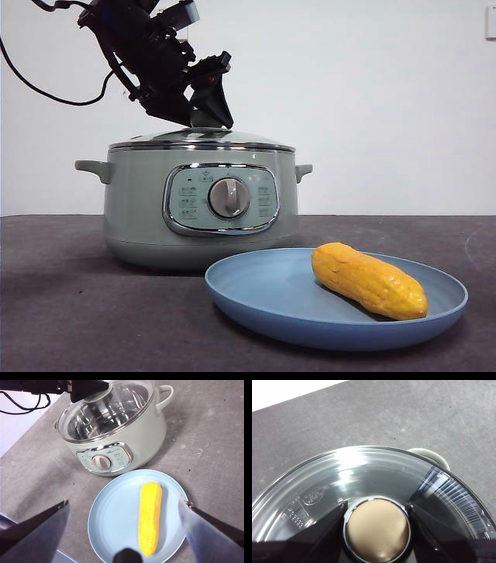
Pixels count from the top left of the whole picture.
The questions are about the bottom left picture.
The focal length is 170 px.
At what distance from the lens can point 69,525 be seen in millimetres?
394

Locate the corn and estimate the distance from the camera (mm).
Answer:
[149, 517], 296 mm

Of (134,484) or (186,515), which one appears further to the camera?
(134,484)

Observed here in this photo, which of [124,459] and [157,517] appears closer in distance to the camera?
[157,517]

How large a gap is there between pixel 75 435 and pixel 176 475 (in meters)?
0.256

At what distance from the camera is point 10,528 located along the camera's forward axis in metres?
0.085

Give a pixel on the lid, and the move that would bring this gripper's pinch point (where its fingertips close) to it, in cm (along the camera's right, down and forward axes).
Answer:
(110, 406), offset (-4.2, -21.0, 35.7)

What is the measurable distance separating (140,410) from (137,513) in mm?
199

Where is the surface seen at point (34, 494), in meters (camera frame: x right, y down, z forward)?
(-0.265, 0.069, 0.506)

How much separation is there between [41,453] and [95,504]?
0.381 m

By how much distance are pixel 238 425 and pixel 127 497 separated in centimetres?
29.8

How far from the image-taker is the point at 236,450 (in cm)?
35.3

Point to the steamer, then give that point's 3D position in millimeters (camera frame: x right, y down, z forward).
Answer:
(148, 429), at (48, -84, 351)

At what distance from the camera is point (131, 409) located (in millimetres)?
478

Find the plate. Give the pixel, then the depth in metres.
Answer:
(110, 513), 0.369 metres

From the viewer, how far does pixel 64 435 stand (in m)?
0.383

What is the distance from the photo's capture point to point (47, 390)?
0.327 metres

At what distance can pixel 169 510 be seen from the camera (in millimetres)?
325

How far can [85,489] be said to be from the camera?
0.444m

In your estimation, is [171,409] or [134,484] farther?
[171,409]

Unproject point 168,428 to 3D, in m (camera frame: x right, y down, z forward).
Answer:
(0.119, -0.115, 0.468)
